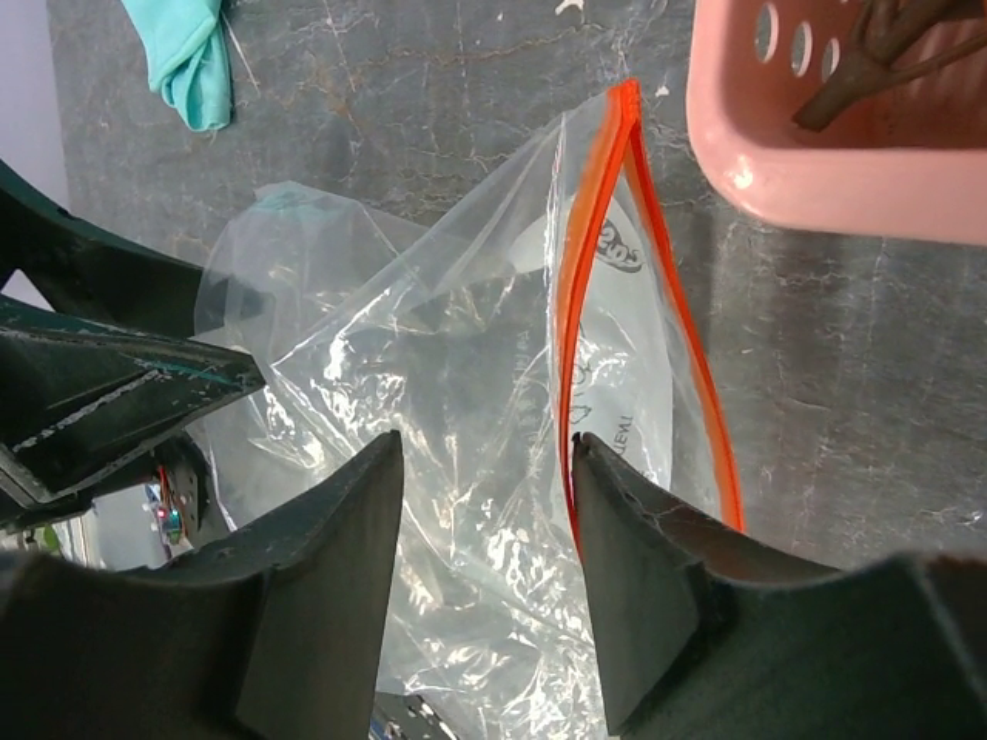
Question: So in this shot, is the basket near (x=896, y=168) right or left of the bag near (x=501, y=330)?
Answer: Right

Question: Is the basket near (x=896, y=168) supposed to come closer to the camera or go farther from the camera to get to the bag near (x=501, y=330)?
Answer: Farther

